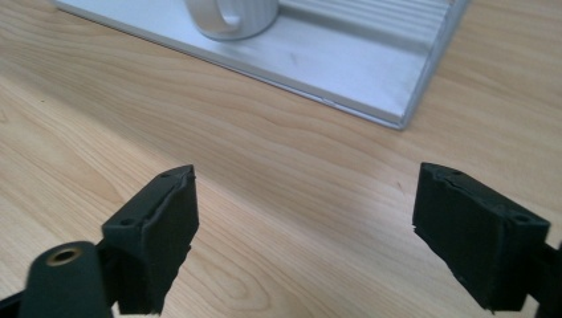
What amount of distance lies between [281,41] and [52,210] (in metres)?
0.212

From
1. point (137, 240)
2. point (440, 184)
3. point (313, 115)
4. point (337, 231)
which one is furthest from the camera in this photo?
point (313, 115)

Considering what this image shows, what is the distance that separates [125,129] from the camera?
0.224 meters

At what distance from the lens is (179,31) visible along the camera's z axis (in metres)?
0.265

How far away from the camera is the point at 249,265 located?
165mm

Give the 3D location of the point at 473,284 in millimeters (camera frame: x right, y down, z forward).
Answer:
(49, 32, 73)

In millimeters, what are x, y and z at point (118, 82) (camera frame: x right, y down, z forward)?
(-143, -67, 253)

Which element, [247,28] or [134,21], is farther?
[134,21]

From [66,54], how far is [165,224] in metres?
0.299

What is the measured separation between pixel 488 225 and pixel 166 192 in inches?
3.23

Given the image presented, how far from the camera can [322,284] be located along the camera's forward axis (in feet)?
0.518

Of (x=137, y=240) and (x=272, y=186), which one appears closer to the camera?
(x=137, y=240)

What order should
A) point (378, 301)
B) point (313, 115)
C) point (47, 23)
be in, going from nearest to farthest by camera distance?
1. point (378, 301)
2. point (313, 115)
3. point (47, 23)

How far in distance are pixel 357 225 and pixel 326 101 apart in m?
0.097

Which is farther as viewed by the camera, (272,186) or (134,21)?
(134,21)

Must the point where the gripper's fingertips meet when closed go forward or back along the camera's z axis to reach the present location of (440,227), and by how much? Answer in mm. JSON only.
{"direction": "back", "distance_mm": 28}

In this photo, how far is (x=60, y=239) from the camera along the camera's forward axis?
0.590ft

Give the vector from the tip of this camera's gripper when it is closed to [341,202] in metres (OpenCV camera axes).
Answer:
(0.029, 0.021, 0.069)

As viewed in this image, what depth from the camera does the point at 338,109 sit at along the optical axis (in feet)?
0.723

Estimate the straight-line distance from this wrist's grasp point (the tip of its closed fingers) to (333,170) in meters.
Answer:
0.086

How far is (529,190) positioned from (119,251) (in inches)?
8.76

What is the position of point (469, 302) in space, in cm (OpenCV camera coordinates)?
(9.9, 7.5, 14.9)

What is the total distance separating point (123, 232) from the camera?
0.206 feet

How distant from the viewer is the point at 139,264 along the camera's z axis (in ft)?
0.211

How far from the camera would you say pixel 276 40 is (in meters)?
0.248

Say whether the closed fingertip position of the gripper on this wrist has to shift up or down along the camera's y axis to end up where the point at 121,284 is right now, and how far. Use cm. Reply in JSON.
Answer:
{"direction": "down", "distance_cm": 2.2}

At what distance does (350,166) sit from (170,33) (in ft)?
0.665
